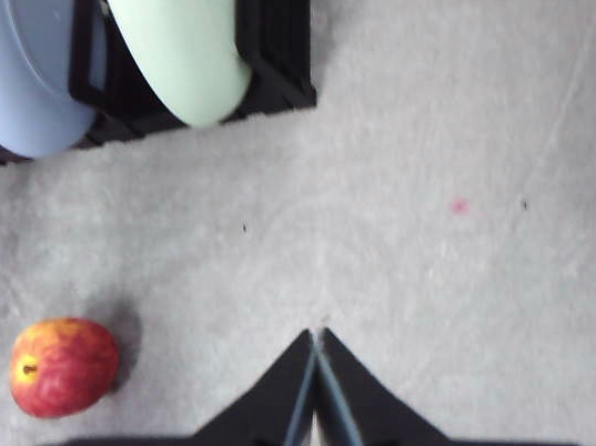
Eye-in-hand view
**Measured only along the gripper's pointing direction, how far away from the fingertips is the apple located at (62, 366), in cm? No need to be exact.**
19 centimetres

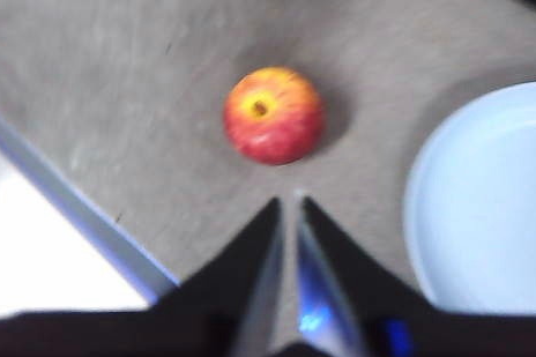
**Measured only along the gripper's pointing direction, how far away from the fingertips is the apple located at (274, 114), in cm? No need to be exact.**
23 centimetres

